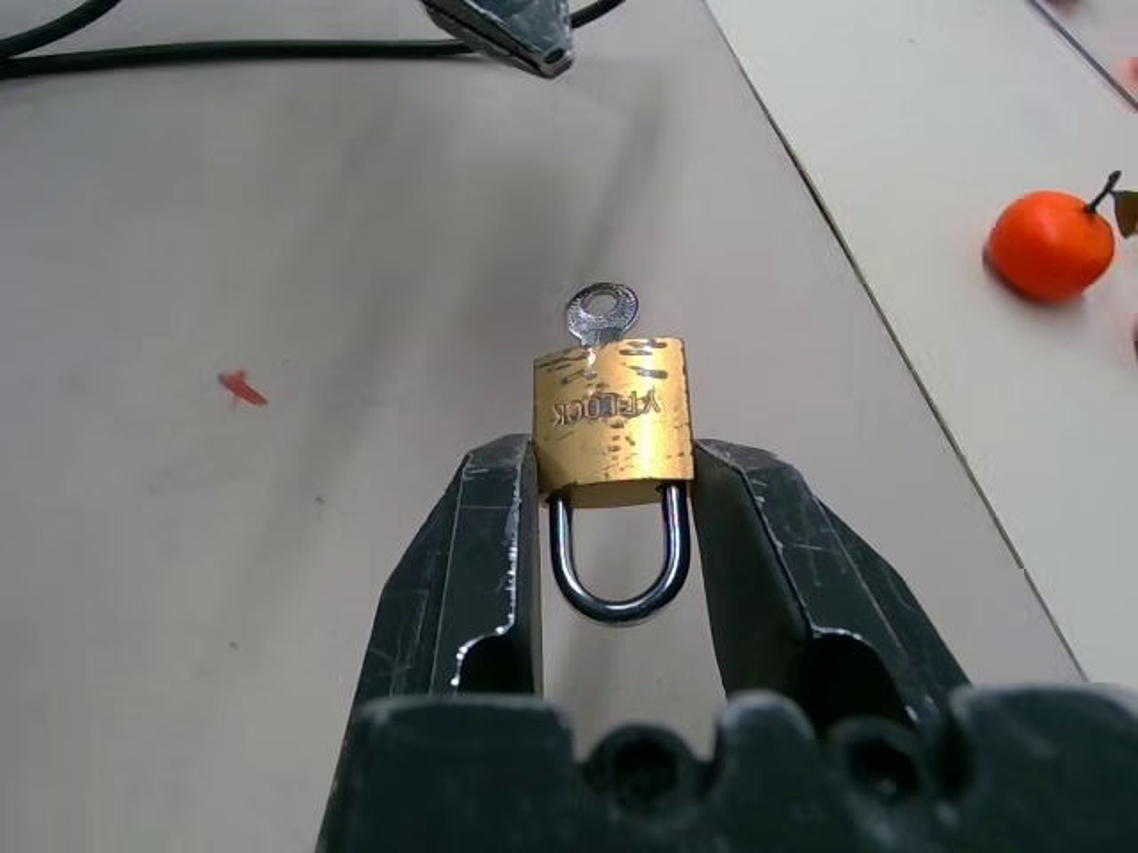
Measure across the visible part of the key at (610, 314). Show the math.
Physical span ≈ 1.2 cm
Endpoints: (566, 314), (637, 314)
Span in pixels = 637 − 566 = 71 px
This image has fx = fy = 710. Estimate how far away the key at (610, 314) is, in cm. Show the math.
Distance from the camera = focal length × physical span ÷ span in pixels = 710 × 1.2 ÷ 71 = 12.0 cm
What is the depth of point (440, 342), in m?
0.206
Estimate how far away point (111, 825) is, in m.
0.138
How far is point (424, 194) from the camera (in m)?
0.230
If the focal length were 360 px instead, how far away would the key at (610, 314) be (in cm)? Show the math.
Distance from the camera = focal length × physical span ÷ span in pixels = 360 × 1.2 ÷ 71 = 6.1 cm
